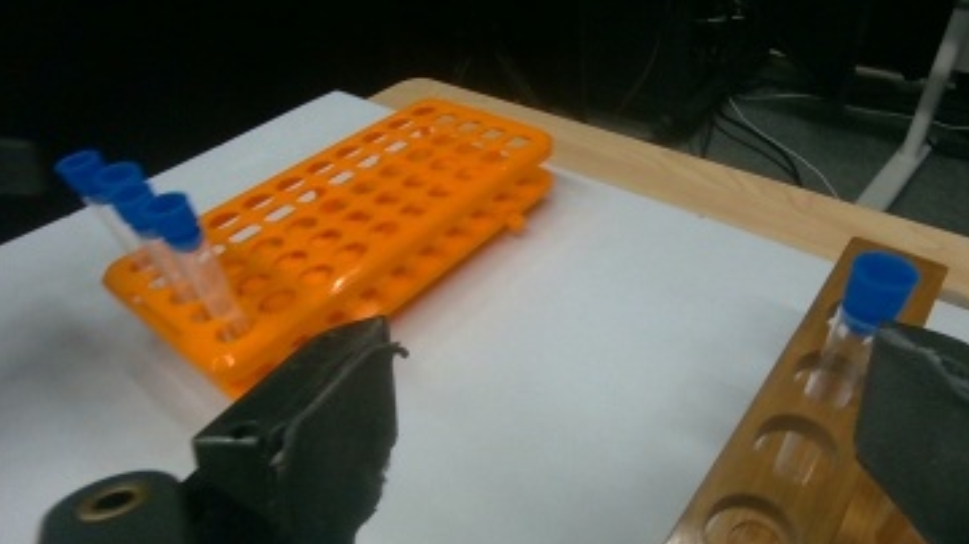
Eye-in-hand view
> the blue cap at x=884, y=276 how wide
Reply in plain English.
The physical width of the blue cap at x=884, y=276 comes out to 15 mm.
> What is the depth value of the orange rack? Reply in plain English.
In camera coordinates, the orange rack has a depth of 318 mm.
> Estimate the actual length of the blue cap at x=884, y=276. Reply in plain English.
Measured end to end, the blue cap at x=884, y=276 is approximately 21 mm.
> What is the distance between the camera and the blue cap at x=884, y=276? Reply in plain English.
From the lens, the blue cap at x=884, y=276 is about 153 mm away.
